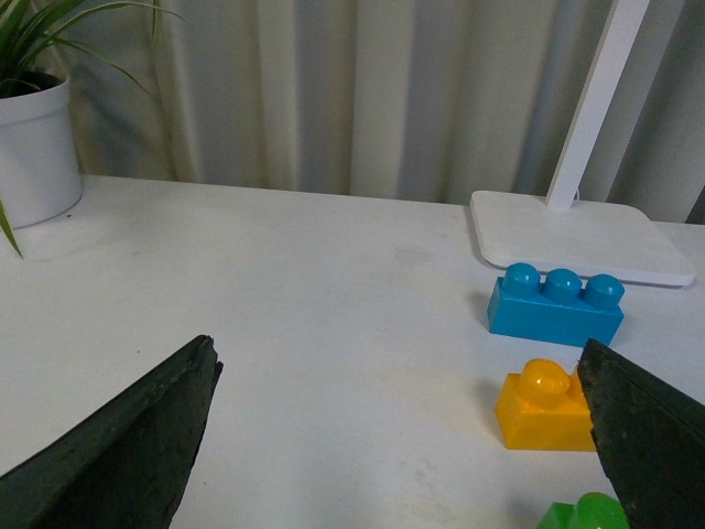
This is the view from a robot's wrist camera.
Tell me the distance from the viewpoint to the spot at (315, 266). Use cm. 46.1
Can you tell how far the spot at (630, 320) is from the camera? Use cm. 40.6
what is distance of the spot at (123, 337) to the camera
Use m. 0.362
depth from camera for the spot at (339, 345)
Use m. 0.365
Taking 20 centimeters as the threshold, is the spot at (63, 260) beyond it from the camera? yes
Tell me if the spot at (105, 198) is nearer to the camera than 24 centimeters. no
